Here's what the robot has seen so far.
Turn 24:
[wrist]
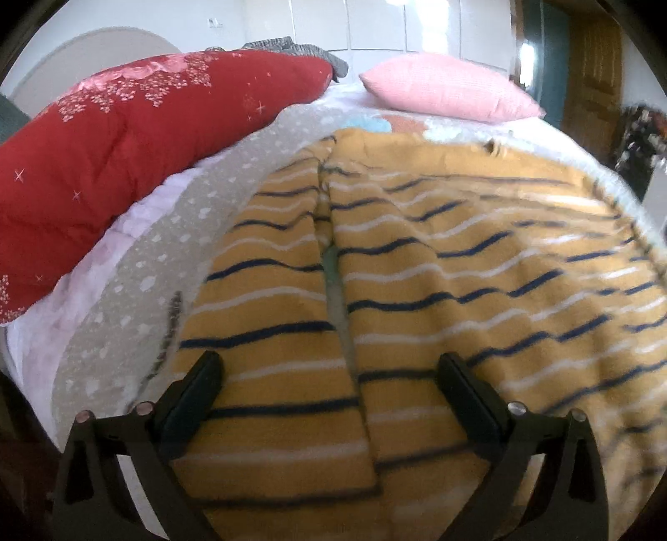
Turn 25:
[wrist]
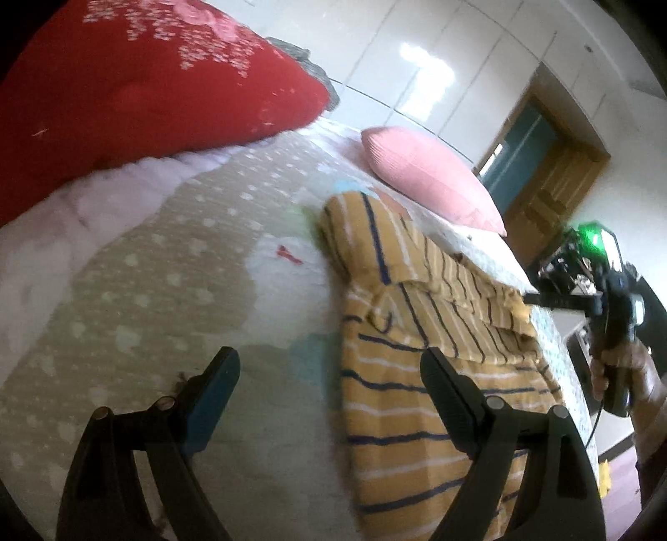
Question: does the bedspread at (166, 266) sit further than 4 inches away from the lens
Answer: yes

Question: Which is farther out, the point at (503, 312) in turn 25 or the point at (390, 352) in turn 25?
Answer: point at (503, 312) in turn 25

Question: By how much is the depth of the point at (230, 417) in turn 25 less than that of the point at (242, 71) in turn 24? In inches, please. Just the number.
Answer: 8.3

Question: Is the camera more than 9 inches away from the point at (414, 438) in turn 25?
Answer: no

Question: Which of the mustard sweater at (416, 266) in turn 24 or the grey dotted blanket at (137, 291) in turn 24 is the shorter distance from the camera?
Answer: mustard sweater

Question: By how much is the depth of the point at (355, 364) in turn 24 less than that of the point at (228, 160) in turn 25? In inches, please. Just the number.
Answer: 7.3

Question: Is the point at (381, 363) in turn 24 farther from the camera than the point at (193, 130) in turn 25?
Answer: no

